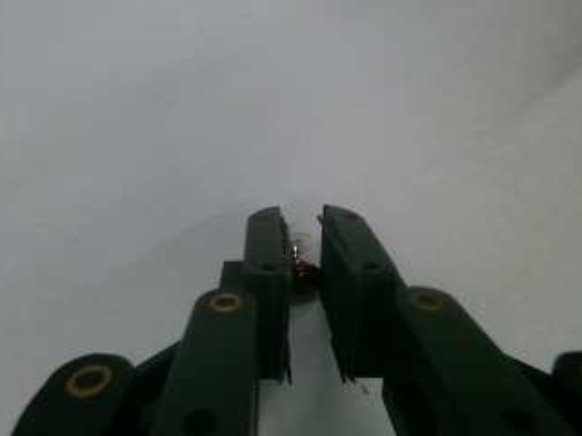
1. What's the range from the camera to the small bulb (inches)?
3.8
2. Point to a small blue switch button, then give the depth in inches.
Small blue switch button not found.
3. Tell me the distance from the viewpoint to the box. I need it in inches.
No box in this image.
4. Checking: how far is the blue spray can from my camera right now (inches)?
Not visible.
